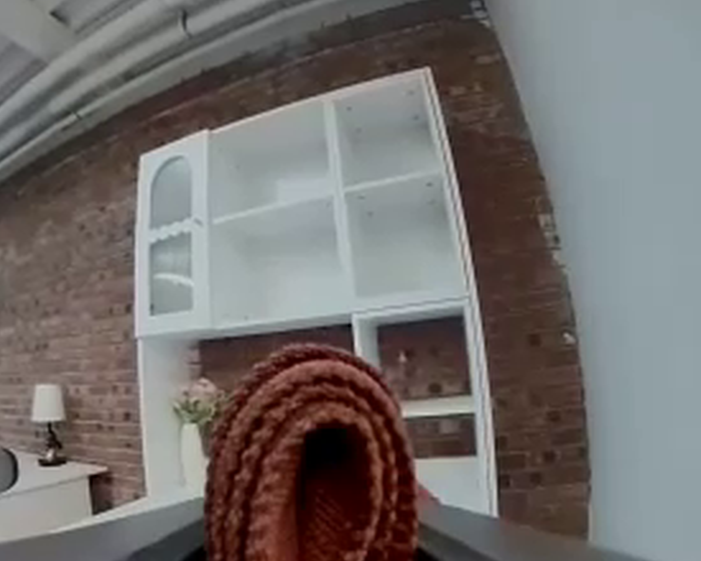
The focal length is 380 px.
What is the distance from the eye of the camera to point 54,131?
1.738 metres

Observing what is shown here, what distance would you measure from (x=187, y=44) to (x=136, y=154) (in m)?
0.585

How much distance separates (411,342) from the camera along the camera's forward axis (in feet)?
3.957

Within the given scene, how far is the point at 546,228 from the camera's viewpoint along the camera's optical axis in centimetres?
117.5

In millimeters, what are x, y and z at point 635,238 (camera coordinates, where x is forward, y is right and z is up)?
(698, 577, 90)

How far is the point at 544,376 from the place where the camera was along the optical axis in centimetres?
109.2

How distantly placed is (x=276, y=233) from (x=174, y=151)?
45.2cm

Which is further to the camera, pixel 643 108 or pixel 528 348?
pixel 528 348

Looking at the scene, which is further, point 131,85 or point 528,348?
point 131,85

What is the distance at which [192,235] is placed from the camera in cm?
110.9

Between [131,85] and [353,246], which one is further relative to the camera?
[131,85]

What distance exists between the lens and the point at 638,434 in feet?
2.369

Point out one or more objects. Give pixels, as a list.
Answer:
- folded cloth (307, 534)

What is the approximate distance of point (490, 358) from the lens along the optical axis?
114.3 centimetres

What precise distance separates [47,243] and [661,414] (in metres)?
2.625

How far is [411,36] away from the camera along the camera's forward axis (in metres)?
1.440

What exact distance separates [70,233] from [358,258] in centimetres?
166.8

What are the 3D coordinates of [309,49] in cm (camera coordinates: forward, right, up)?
(155.4, -16.2, 101.2)
